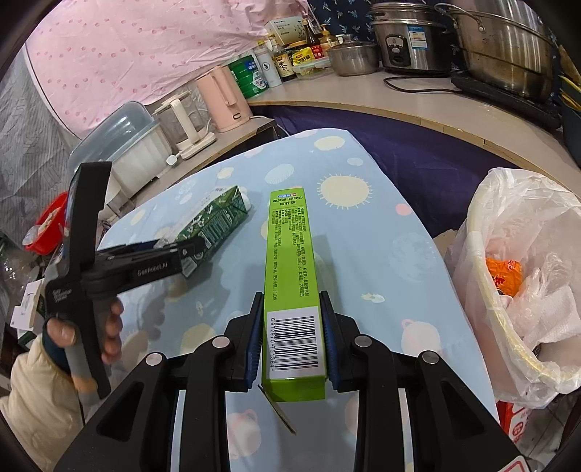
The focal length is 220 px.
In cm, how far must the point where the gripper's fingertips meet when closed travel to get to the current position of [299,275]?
2.4

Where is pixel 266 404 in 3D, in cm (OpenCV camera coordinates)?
(-2.0, 12.7, 14.4)

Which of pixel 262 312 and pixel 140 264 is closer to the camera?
pixel 262 312

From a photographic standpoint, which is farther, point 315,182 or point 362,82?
point 362,82

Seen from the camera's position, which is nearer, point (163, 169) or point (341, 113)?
point (341, 113)

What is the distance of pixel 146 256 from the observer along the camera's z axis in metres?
0.147

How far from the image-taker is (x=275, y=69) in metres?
0.738

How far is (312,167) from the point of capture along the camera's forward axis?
31.8 cm

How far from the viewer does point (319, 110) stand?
1.844 ft

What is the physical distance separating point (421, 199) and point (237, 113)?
2.147ft

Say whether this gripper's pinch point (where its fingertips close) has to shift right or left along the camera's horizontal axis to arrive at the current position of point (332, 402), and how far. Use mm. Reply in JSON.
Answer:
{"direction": "right", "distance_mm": 28}

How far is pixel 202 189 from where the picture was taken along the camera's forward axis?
0.380 meters

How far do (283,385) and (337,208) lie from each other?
0.682 feet

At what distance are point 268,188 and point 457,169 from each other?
0.376m

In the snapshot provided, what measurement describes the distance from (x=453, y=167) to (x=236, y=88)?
2.332ft

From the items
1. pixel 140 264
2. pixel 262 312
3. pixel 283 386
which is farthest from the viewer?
pixel 140 264

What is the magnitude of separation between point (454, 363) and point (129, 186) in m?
0.867

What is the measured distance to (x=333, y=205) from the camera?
25.8 centimetres

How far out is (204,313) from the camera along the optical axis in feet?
0.711

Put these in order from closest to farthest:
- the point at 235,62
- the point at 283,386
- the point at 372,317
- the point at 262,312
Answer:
the point at 283,386, the point at 262,312, the point at 372,317, the point at 235,62

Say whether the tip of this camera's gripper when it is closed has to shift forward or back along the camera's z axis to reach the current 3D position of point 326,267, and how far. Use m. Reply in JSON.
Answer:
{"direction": "forward", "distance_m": 0.082}

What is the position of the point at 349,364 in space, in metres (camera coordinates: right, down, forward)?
(0.020, 0.043, 0.070)

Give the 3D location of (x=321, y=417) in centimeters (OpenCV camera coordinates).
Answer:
(2.1, 12.7, 12.8)

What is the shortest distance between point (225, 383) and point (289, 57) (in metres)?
1.094

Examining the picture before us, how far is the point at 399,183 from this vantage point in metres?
0.525

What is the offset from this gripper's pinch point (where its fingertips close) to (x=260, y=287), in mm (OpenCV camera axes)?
(-32, 6, 89)

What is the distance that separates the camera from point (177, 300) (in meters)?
0.240
